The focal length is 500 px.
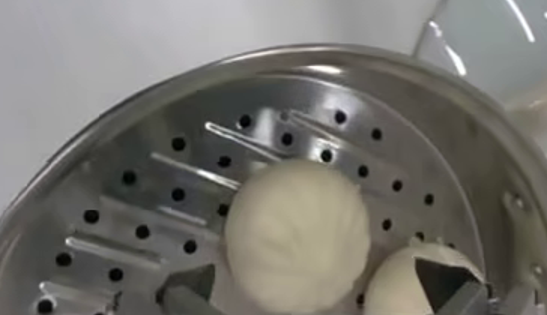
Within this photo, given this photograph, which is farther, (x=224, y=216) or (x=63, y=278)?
(x=224, y=216)

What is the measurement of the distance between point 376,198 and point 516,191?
7.5cm

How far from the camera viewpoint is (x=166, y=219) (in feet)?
0.802

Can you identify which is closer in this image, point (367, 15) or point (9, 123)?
point (9, 123)

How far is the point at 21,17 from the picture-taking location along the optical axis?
35.4 centimetres

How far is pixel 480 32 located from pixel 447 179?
251mm

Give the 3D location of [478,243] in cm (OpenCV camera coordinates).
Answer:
(13.0, 5.4, 30.6)

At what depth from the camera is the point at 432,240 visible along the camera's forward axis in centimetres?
29.9

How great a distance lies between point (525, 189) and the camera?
9.55 inches

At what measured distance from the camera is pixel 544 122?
1.423 ft

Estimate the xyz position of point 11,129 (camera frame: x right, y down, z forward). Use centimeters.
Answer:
(-18.5, -2.0, 35.6)

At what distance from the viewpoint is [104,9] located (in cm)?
37.2

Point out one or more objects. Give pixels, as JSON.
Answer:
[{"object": "glass lid", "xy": [532, 47]}]

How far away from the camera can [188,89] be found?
17.9cm

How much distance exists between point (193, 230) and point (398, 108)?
132 millimetres

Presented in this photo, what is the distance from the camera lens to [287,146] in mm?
264

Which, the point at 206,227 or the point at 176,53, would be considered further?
the point at 176,53

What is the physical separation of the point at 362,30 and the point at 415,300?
10.13 inches
